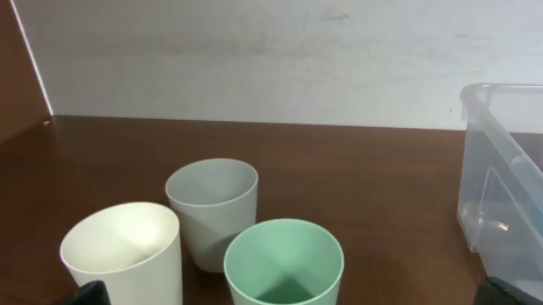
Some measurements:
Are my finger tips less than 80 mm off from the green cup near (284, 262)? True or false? False.
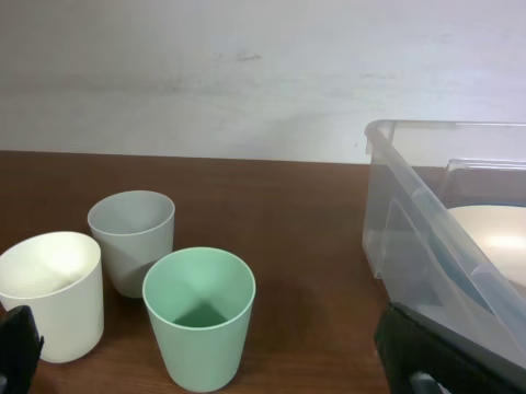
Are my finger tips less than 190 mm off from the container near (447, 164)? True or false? False.
